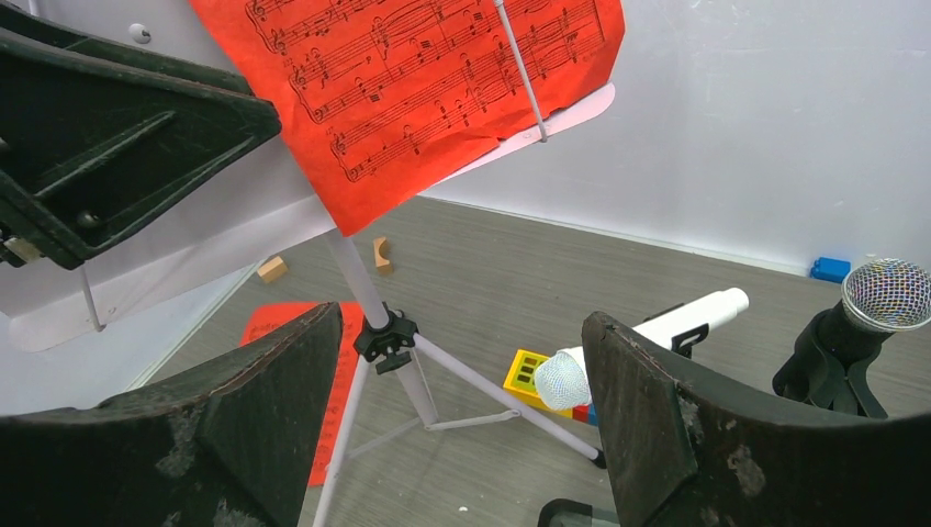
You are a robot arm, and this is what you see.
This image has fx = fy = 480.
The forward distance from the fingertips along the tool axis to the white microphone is 0.151m.
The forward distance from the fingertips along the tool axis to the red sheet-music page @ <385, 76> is 0.155m.
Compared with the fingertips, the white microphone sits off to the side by 0.199m to the right.
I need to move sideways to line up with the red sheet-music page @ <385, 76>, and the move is 0.041m to the left.
